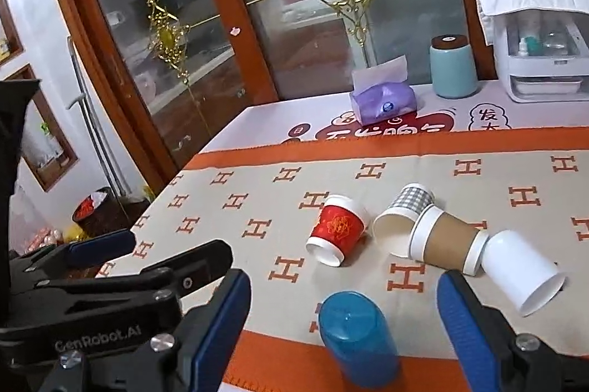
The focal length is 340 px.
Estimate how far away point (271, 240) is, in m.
0.516
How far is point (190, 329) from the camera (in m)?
0.082
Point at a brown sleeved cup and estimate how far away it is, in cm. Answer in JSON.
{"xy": [448, 240], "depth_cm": 36.2}
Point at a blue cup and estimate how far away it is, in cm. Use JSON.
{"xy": [358, 338], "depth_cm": 25.2}
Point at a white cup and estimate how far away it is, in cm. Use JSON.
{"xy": [526, 271], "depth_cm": 30.0}
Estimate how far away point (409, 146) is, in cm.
62.6
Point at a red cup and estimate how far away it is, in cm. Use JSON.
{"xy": [336, 230], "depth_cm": 42.4}
